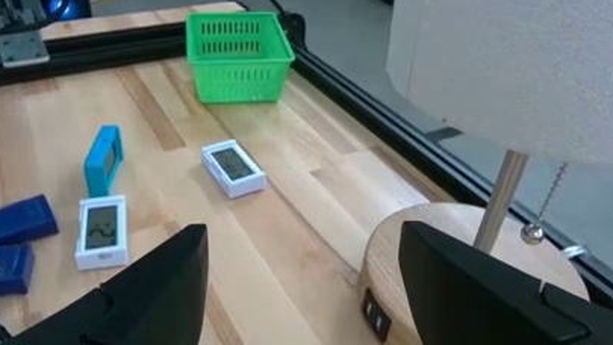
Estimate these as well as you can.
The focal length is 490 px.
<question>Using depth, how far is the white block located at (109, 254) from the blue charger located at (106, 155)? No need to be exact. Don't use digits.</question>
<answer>Ten centimetres.</answer>
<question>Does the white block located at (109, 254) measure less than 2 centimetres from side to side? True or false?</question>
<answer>False.</answer>
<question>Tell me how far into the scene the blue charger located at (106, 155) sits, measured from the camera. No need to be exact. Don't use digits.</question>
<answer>Forty-one centimetres.</answer>
